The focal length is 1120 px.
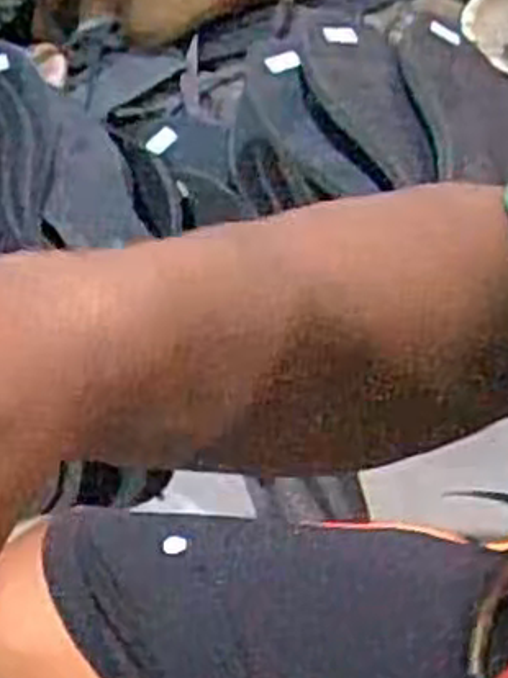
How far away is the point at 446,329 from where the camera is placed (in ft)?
1.112

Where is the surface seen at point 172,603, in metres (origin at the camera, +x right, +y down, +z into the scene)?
(-0.041, 0.134, 0.562)

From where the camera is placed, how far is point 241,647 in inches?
22.00

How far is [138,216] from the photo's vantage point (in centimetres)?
81.2

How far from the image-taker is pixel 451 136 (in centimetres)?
78.4

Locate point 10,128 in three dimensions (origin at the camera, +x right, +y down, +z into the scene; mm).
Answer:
(-163, -141, 778)

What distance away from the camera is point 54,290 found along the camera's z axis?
0.222 m

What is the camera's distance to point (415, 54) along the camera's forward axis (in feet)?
2.594

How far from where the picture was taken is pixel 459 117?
0.786 metres

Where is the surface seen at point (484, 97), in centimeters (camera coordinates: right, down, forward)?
(16.3, -16.9, 80.1)

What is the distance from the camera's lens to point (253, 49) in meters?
1.031

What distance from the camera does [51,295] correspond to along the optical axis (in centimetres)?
22.1
